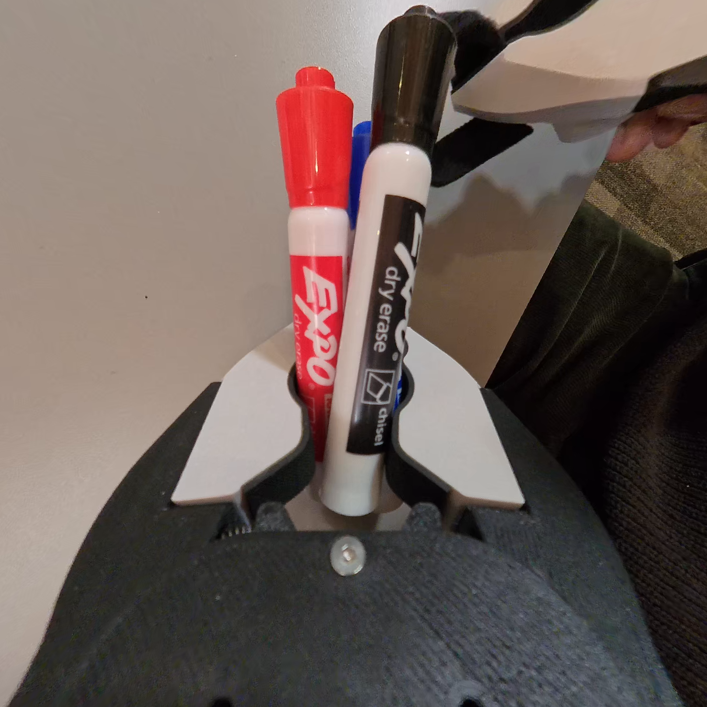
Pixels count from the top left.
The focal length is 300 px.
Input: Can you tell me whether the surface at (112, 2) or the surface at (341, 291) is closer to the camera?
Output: the surface at (341, 291)
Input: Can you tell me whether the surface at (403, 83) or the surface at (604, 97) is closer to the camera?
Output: the surface at (403, 83)
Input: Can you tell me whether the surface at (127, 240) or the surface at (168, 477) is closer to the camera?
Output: the surface at (168, 477)
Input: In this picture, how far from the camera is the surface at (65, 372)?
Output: 5.0 in
